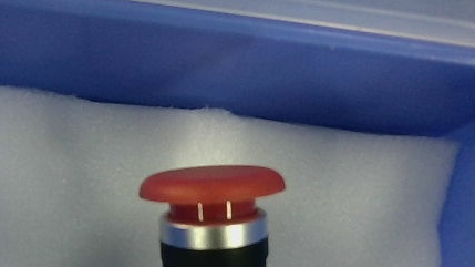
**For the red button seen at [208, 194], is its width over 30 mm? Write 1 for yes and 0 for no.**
0

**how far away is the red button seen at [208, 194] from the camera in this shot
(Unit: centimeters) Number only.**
13

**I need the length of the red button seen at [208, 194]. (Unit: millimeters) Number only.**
35

